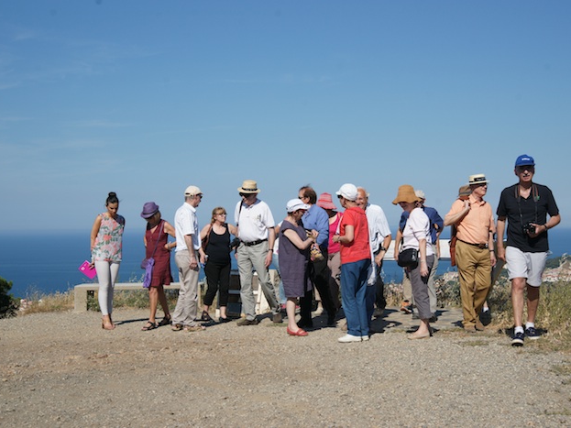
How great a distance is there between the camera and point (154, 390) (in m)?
6.59

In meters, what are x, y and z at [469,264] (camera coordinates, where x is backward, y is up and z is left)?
(-9.38, -0.67, -2.46)

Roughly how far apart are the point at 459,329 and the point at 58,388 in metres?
5.38

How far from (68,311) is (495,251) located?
800cm

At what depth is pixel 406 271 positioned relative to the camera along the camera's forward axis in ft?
34.2

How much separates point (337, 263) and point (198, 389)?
4.10 m

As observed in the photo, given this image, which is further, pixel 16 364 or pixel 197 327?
pixel 197 327

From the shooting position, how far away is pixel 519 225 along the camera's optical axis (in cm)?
860

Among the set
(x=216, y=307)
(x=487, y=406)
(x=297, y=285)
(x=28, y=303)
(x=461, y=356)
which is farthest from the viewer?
(x=28, y=303)

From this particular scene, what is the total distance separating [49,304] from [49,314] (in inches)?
52.7

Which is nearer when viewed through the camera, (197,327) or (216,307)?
(197,327)

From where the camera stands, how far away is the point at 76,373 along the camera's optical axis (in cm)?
755

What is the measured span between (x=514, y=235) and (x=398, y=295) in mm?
4789

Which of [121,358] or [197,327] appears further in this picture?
[197,327]

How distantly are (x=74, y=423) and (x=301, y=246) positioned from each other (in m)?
4.67

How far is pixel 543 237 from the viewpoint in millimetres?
8540

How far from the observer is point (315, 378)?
6.99 metres

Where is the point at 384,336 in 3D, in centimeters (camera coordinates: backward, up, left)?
(-932, -163, -131)

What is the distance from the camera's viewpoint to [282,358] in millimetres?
8103

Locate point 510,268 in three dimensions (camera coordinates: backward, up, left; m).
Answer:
(-8.56, -0.66, -2.74)

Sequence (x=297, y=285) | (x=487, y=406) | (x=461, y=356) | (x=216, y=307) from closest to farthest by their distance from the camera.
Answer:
(x=487, y=406) → (x=461, y=356) → (x=297, y=285) → (x=216, y=307)

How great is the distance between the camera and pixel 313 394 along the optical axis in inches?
249

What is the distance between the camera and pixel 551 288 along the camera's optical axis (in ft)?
37.0
